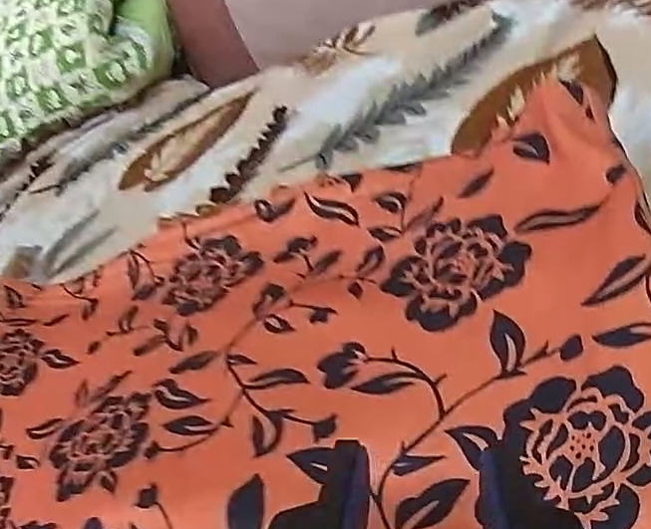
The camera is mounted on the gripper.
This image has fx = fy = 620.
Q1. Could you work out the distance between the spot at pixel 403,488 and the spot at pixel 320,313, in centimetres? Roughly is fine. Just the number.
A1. 11

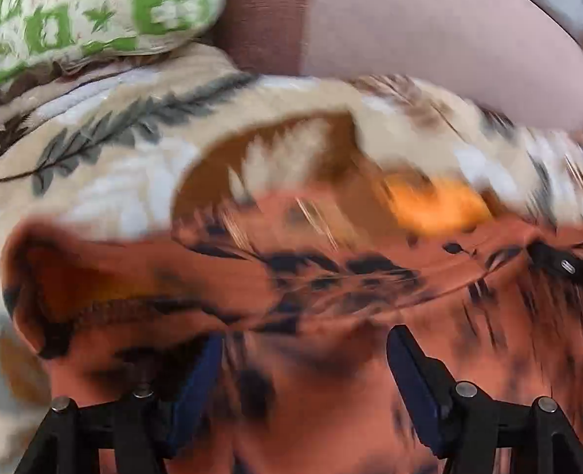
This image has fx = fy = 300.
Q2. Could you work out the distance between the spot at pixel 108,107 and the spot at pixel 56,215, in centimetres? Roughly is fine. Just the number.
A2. 9

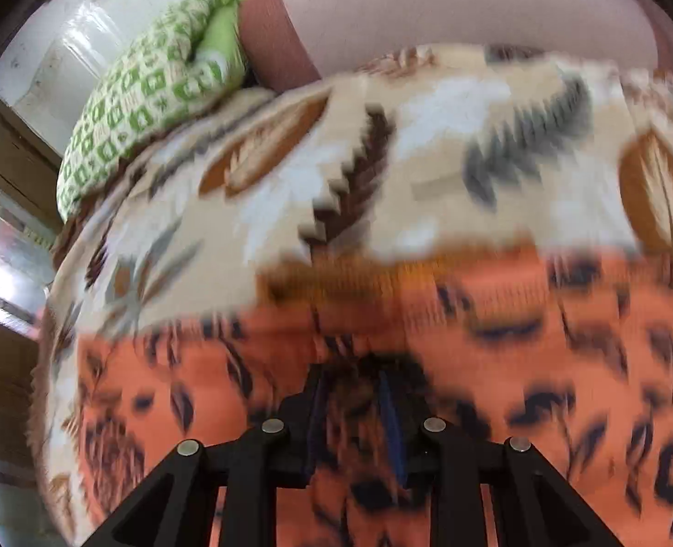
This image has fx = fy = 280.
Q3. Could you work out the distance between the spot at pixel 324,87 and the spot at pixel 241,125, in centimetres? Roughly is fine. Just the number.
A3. 11

